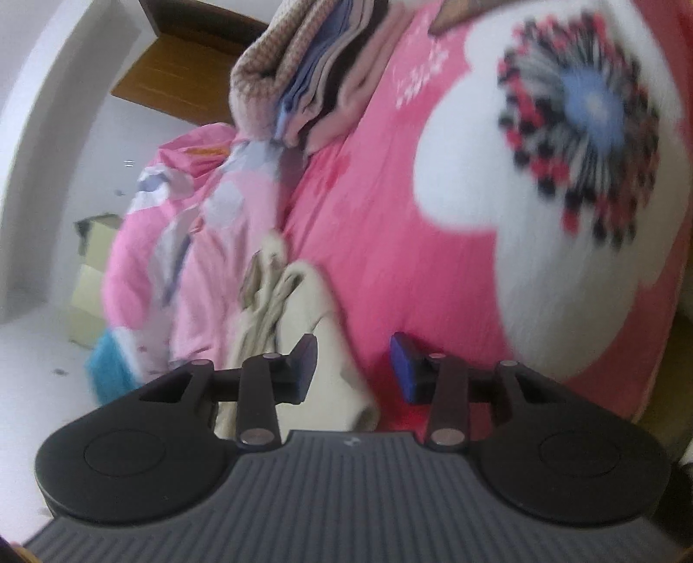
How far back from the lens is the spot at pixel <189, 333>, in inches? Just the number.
31.4
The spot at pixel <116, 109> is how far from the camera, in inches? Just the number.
80.4
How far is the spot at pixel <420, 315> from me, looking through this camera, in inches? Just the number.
6.5
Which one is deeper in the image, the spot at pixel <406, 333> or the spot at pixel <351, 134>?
spot at pixel <351, 134>
